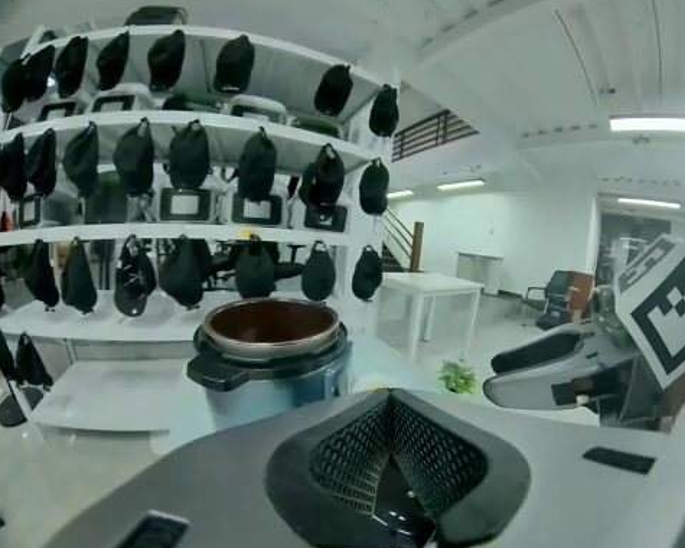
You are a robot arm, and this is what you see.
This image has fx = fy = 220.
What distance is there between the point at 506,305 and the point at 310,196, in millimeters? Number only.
3912
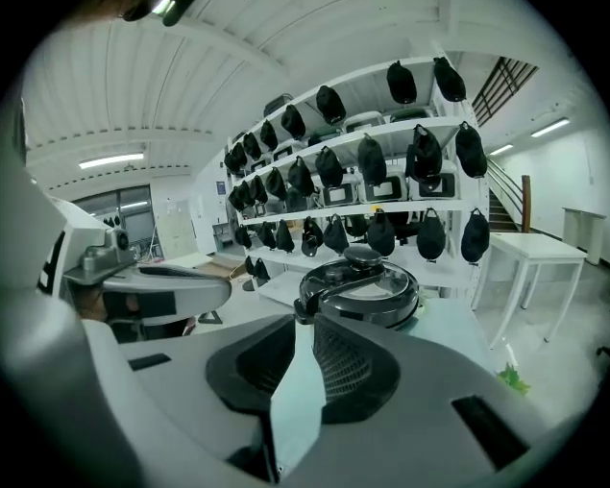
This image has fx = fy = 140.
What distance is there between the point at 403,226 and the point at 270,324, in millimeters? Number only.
1777
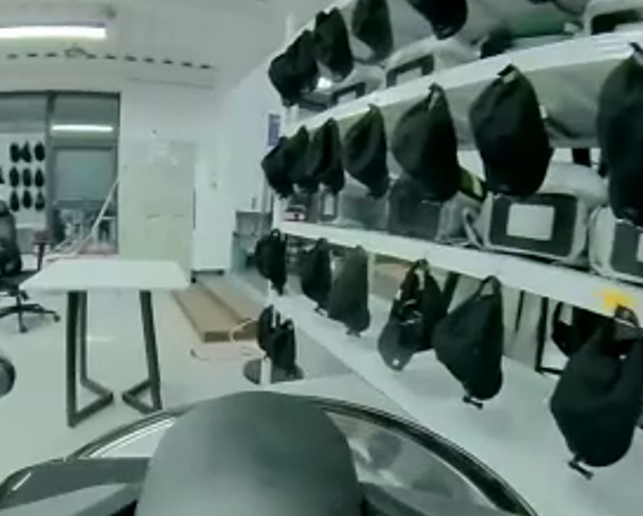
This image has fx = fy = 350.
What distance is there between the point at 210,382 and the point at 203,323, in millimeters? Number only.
910
